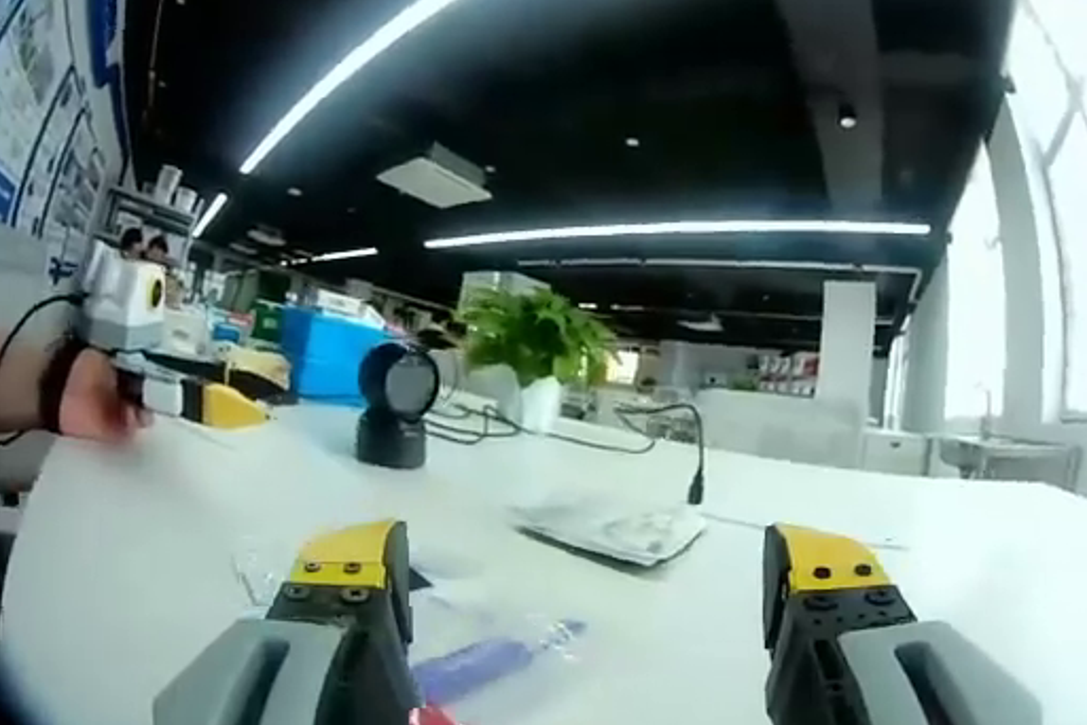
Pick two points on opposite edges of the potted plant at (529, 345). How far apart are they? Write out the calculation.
Real span ≈ 27.1 cm
Edge pixels: (479, 292), (565, 383)
Apparent span = sqrt((565 - 479)^2 + (383 - 292)^2) = 125 px
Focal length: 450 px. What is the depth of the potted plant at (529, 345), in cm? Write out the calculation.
Distance = focal length * real span / apparent span = 450 * 27.1 / 125 = 97.6 cm
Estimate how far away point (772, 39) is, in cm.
205.2
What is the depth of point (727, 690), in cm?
13.9
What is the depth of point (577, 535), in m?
0.321
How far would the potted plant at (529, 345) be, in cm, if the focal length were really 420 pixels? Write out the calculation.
Distance = focal length * real span / apparent span = 420 * 27.1 / 125 = 91.1 cm
